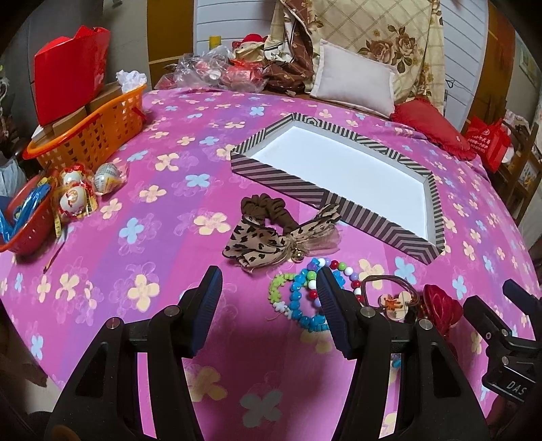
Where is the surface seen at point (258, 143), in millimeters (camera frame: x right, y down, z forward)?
(-16, -135, 343)

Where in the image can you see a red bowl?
(24, 221)

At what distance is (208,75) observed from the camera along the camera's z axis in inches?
28.43

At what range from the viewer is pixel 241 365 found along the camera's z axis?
147mm

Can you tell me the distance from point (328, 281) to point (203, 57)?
1.041 m

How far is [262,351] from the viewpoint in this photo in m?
0.157

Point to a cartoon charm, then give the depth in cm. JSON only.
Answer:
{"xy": [393, 299], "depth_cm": 18.2}

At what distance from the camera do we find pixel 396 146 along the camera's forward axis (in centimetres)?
46.2

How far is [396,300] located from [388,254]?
6.9 cm

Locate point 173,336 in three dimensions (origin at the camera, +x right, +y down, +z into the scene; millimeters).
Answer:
(-36, 44, 65)

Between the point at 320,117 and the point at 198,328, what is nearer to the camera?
the point at 198,328

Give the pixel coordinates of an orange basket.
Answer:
(91, 132)

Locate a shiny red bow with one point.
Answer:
(440, 301)

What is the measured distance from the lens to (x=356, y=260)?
0.737 ft

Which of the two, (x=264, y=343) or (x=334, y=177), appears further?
(x=334, y=177)

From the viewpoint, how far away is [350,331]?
6.9cm

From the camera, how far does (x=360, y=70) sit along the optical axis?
71.9cm

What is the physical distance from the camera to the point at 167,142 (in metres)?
0.377

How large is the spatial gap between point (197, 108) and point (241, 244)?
20.00 inches

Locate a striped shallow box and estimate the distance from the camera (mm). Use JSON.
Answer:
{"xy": [267, 173], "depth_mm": 276}

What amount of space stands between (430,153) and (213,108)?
2.210ft

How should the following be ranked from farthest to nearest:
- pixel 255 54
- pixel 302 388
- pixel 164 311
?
pixel 255 54
pixel 302 388
pixel 164 311

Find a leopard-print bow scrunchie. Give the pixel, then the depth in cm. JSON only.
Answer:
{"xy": [261, 237], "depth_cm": 19.0}
